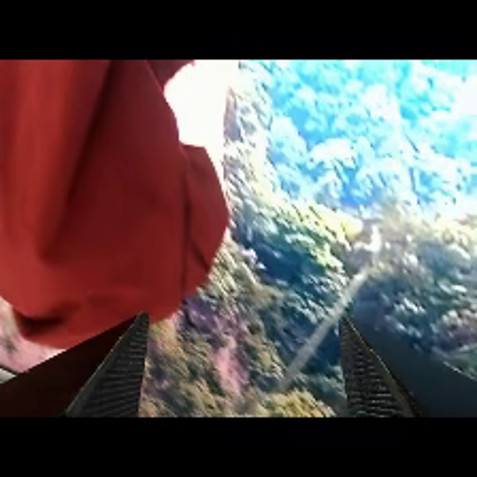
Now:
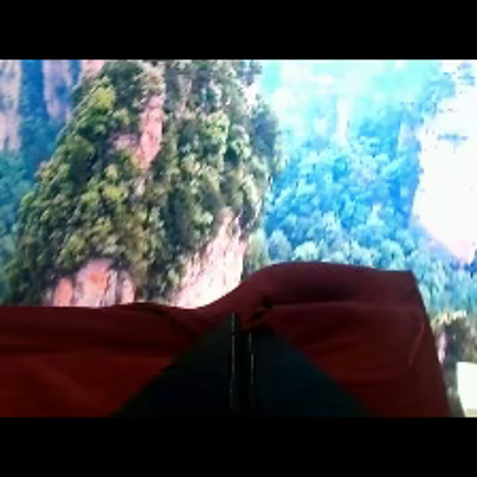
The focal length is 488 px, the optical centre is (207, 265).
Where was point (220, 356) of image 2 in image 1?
on the gripper
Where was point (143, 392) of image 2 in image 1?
on the gripper
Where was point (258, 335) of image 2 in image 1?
on the gripper
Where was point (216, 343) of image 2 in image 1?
on the gripper
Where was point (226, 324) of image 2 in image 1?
on the gripper
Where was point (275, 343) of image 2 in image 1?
on the gripper
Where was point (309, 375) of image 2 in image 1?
on the gripper
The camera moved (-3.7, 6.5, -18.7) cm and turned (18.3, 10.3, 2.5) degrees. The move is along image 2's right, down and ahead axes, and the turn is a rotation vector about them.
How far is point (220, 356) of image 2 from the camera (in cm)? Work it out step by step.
In image 1: it moves with the camera, so can't triangulate
Depth by eye ~ 13.5 cm
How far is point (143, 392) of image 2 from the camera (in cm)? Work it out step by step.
In image 1: it moves with the camera, so can't triangulate
Depth by eye ~ 11.2 cm
